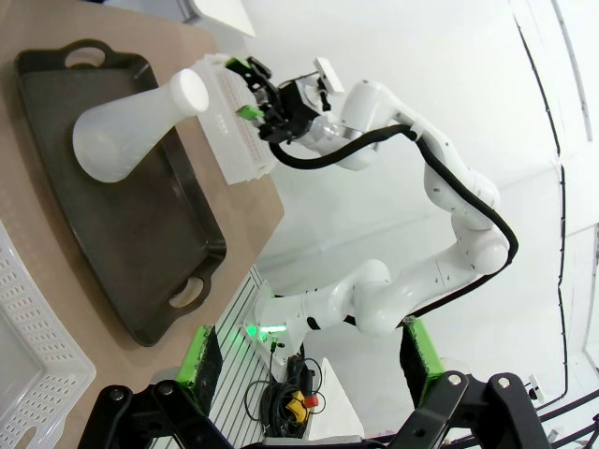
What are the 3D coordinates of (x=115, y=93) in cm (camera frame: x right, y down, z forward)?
(-28.3, -21.0, 44.3)

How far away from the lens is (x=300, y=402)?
3.195 ft

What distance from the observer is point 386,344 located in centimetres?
184.3

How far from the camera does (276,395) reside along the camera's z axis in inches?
36.80

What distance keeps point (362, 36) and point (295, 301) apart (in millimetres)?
1188

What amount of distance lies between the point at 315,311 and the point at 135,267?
24.58 inches

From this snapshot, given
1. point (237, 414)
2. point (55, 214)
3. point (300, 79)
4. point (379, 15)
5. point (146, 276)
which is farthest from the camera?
point (379, 15)

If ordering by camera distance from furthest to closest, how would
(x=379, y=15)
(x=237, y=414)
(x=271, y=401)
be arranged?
(x=379, y=15) > (x=271, y=401) > (x=237, y=414)

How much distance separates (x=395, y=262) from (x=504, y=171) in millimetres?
754

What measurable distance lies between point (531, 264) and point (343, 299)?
1.305m

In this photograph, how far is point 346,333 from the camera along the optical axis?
73.23 inches

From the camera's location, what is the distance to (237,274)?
671 millimetres

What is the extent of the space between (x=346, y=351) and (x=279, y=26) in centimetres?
178.7

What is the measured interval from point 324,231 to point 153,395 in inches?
68.01

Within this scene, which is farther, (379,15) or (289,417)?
(379,15)

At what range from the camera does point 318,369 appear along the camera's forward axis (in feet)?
4.254

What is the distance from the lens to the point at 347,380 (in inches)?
78.79

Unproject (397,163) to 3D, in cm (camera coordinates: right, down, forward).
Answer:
(47.5, -31.9, 158.3)

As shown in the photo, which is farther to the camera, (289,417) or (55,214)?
(289,417)

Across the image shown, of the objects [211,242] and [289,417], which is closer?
[211,242]

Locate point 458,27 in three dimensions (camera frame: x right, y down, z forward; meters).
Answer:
(0.715, -0.908, 1.227)

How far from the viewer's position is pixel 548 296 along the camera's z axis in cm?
160.2

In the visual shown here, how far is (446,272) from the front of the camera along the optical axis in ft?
2.508
